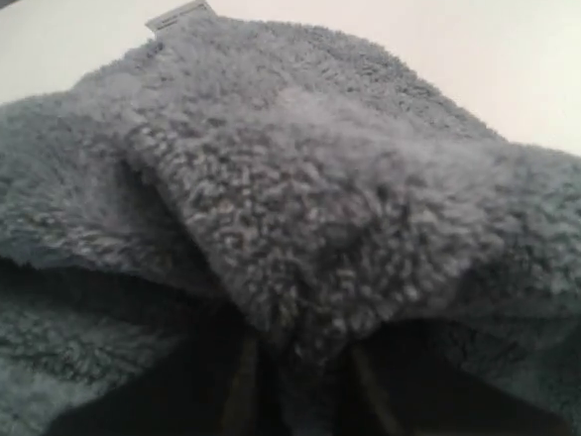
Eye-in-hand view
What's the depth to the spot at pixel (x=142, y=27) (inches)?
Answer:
11.0 in
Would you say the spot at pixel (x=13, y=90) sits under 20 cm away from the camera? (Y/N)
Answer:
N
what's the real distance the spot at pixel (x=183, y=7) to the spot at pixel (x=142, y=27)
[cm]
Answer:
2.7 cm
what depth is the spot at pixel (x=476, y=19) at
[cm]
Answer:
23.4 cm
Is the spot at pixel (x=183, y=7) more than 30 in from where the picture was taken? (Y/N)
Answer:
N
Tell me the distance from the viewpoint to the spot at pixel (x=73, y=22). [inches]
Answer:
11.6 in
